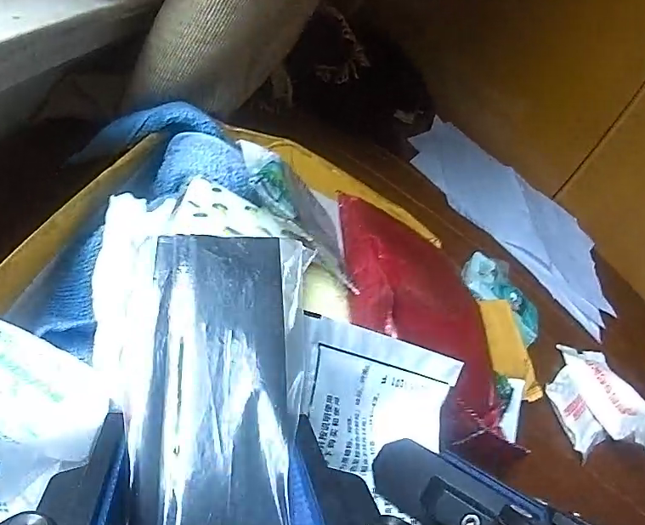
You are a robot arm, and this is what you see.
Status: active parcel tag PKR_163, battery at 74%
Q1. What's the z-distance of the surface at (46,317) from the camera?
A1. 18.1 cm.

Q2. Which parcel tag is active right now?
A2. The active parcel tag is PKR_163.

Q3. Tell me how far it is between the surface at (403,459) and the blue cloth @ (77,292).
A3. About 14.1 cm apart.

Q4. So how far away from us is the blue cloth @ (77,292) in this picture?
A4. Its depth is about 19.5 cm.

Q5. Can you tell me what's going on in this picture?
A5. A gripper holds a dark item in clear plastic above a cluttered yellow-edged container with blue cloth and a shiny red package, while papers and small packets lie nearby on a brown surface.

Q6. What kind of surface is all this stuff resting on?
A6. A brown, wood-like surface

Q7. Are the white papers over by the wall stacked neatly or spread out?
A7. Loosely spread out

